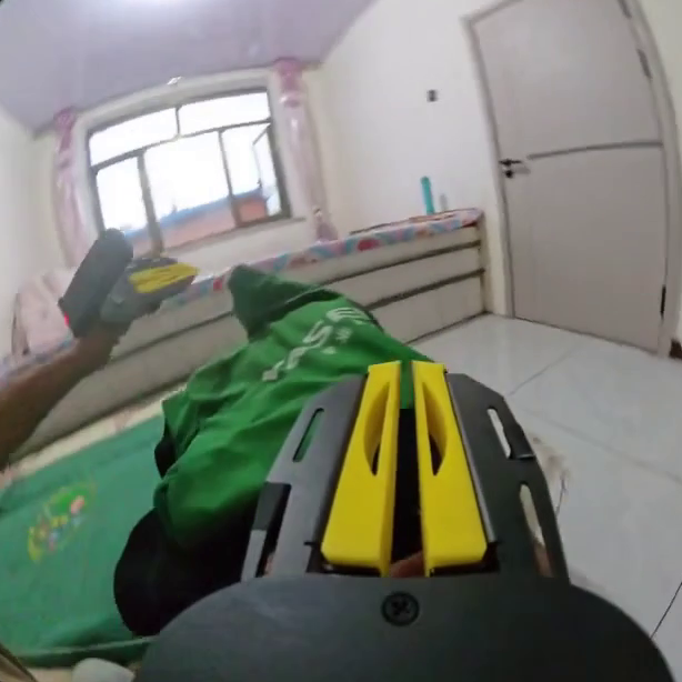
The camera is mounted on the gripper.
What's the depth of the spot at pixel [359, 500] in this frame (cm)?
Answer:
6.8 cm.
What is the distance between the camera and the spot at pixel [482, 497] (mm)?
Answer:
62 mm.
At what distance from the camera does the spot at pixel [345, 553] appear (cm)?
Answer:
5.7 cm.
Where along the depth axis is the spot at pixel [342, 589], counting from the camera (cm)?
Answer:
4.4 cm.
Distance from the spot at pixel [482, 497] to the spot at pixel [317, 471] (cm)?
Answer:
4.2 cm.
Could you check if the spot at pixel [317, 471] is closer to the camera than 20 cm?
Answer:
Yep.
